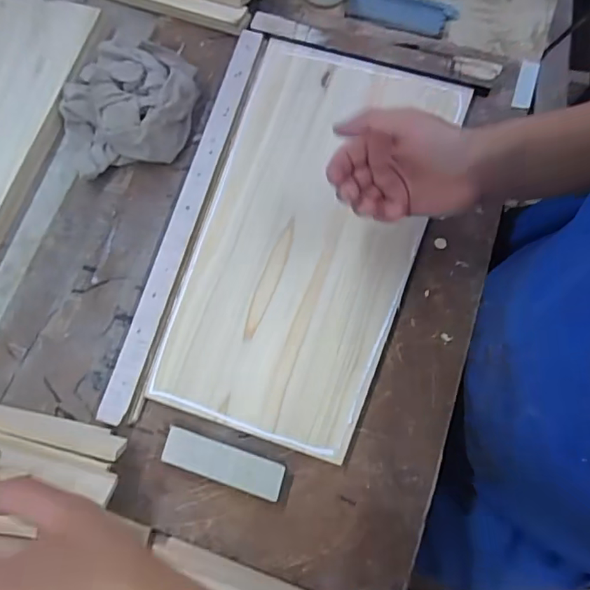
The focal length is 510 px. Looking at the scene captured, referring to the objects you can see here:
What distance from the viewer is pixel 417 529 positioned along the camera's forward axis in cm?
44.9

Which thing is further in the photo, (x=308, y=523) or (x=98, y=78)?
(x=98, y=78)

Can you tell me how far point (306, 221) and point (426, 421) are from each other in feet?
0.752

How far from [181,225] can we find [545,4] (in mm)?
530

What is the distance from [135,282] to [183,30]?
12.54 inches

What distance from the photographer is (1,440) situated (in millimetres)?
433

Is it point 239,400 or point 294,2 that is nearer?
point 239,400

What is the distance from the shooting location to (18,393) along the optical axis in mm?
490

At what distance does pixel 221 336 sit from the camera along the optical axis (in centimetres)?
50.3

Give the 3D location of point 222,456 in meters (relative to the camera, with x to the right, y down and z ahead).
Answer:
(-0.065, 0.145, 0.458)

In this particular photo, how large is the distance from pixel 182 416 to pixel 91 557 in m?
0.212

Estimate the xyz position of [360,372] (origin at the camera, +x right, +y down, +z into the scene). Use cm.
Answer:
(6.3, 7.5, 48.7)

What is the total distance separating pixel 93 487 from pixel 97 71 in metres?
0.408

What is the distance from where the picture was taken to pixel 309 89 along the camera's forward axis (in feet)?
1.891

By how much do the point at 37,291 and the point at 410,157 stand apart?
0.390 metres

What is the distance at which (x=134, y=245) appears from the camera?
21.15 inches

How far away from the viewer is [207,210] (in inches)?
20.92

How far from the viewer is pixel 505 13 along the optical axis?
24.75 inches

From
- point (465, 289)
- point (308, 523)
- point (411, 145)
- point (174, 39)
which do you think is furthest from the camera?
point (174, 39)

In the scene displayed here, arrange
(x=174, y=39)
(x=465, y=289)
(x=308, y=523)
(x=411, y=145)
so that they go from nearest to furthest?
(x=411, y=145), (x=308, y=523), (x=465, y=289), (x=174, y=39)

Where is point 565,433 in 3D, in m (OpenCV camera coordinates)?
(0.155, 0.079, 0.293)

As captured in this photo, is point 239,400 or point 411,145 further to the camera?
point 239,400

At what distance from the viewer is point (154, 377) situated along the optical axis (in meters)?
0.484
